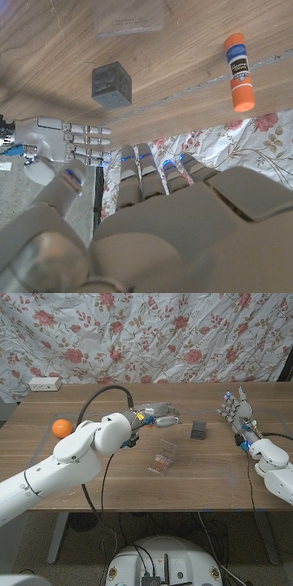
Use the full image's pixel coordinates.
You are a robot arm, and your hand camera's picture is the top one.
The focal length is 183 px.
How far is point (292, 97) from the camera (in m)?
0.455
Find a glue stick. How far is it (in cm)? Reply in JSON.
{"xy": [238, 60], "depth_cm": 25.9}
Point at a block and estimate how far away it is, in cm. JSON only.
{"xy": [111, 84], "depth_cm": 31.5}
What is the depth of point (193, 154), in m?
0.666
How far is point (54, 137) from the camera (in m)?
0.369
